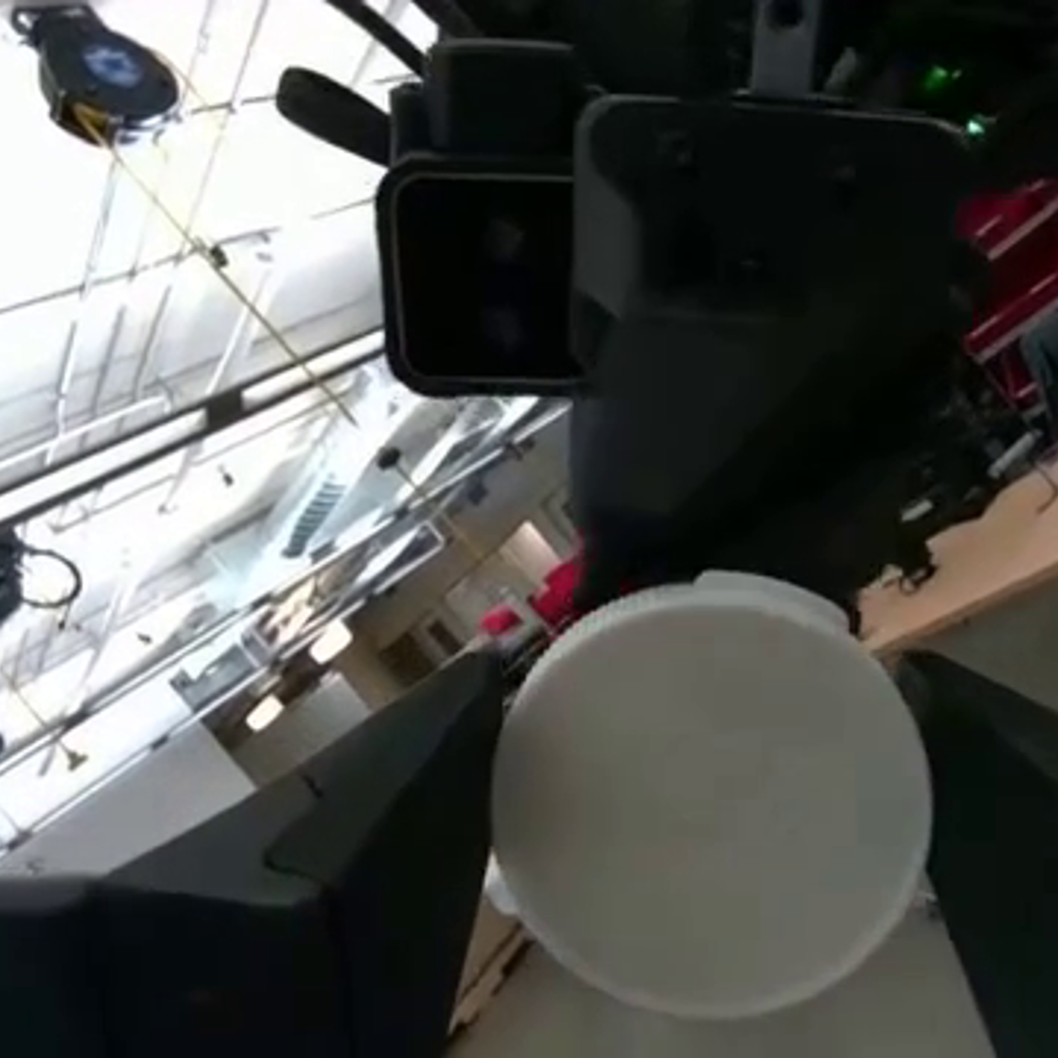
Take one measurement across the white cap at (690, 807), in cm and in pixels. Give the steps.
Real span ≈ 4.0 cm
Endpoints: (503, 870), (916, 732)
Span in the image = √((916 - 503)² + (870 - 732)²) = 435 px
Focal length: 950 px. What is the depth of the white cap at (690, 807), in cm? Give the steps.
Depth = focal length × real span / span in the image = 950 × 4.0 / 435 = 8.7 cm
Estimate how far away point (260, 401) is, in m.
3.670
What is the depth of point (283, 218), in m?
4.054
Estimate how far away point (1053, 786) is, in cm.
7.5
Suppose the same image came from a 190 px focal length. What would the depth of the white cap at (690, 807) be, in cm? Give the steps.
Depth = focal length × real span / span in the image = 190 × 4.0 / 435 = 1.7 cm
